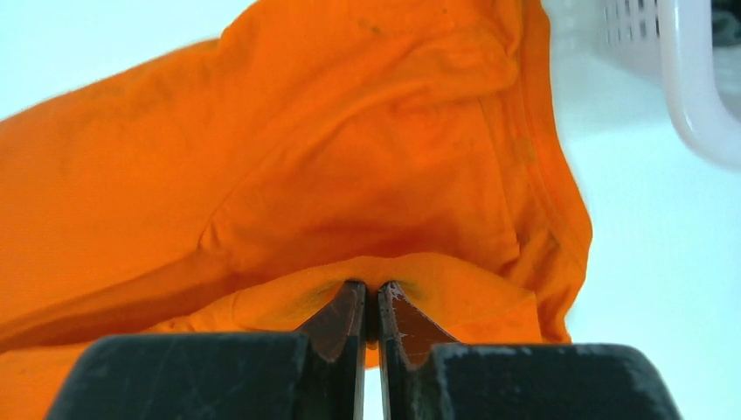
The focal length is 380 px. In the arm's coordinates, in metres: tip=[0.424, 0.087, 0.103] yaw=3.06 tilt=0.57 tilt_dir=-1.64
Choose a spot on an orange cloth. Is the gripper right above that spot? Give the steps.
Orange cloth: at (350, 148)
Spot straight below the gripper: (375, 225)
Offset right in the image ≈ -0.014 m
Offset up in the image ≈ 0.046 m
Image right, in the arm's axes = (cos(yaw), sin(yaw)) = (cos(3.06), sin(3.06)) = (-0.997, 0.082)
Image up, in the arm's axes = (-sin(yaw), cos(yaw)) = (-0.082, -0.997)
Move = offset right · image right + offset up · image up = -0.014 · (-0.997, 0.082) + 0.046 · (-0.082, -0.997) = (0.010, -0.047) m
New position = tip + move = (0.424, 0.087) + (0.010, -0.047) = (0.434, 0.040) m
Length of the move = √(0.010² + (-0.047)²) = 0.048 m
Lined up (within 0.02 m)? 0.048 ≥ 0.02, so no
